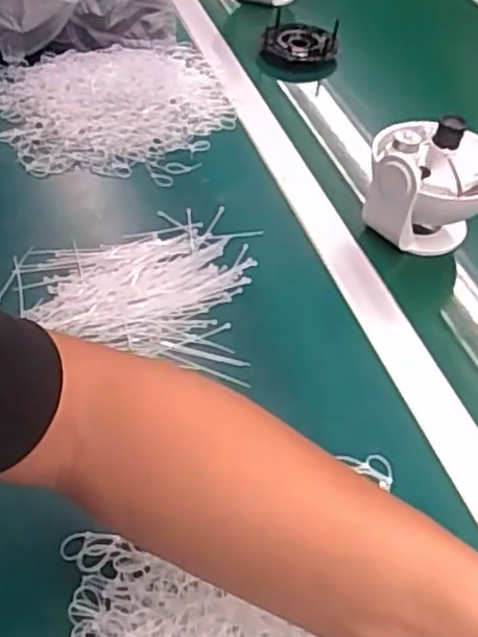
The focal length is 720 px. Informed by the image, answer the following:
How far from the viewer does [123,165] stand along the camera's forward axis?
0.743 m

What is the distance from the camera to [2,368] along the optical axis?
32.2 centimetres

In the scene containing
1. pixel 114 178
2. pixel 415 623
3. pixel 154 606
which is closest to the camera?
pixel 415 623

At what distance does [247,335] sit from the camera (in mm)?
610

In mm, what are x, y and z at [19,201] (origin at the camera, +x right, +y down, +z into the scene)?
(-223, -118, 697)

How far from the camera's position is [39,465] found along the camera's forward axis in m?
0.358

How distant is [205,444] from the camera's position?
34.1 cm

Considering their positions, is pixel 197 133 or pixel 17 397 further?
pixel 197 133

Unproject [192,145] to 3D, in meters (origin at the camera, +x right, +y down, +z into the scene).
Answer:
(-0.054, -0.188, 0.774)

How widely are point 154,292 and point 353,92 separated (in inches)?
30.68

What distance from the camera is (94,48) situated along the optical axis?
880 mm

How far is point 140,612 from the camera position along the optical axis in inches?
16.39

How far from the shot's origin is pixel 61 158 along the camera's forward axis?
73.4 centimetres

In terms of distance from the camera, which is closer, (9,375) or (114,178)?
(9,375)

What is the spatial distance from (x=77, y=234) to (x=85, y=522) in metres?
0.299

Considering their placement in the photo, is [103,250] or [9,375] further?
[103,250]

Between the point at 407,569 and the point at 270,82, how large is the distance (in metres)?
0.725

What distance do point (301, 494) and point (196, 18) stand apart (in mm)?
902

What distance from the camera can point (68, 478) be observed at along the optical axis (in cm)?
35.8

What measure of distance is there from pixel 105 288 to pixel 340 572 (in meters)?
0.358

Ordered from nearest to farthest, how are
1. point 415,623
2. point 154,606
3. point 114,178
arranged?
1. point 415,623
2. point 154,606
3. point 114,178

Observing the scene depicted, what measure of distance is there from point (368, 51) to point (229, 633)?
102.3cm

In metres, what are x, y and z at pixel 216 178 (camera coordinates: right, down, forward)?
(-0.027, -0.145, 0.746)
